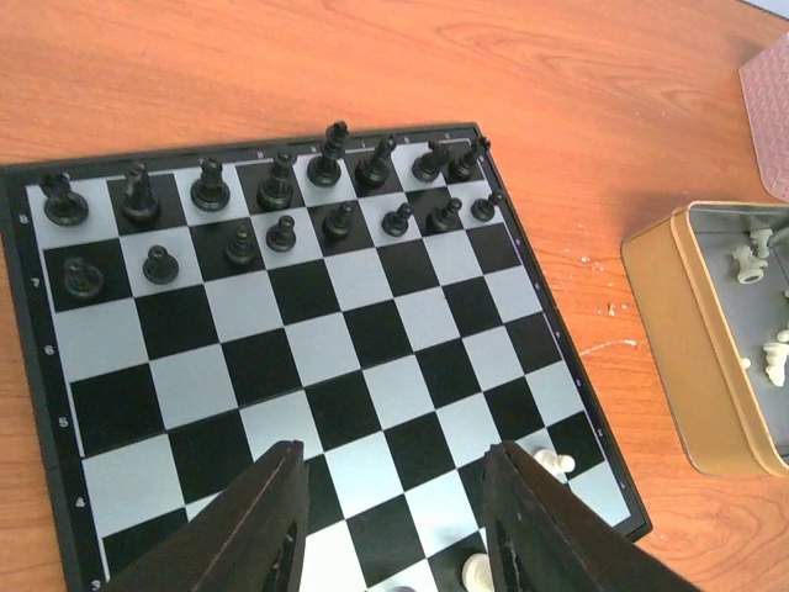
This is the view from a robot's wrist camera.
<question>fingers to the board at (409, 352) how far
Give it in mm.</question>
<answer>166</answer>
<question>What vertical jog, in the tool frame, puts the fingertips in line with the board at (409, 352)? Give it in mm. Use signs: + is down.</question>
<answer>65</answer>
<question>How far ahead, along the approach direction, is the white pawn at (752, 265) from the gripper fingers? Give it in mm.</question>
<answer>303</answer>
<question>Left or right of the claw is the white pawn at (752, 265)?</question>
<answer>right</answer>
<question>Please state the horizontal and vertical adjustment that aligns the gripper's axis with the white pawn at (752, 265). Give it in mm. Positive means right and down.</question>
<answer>(296, 71)</answer>
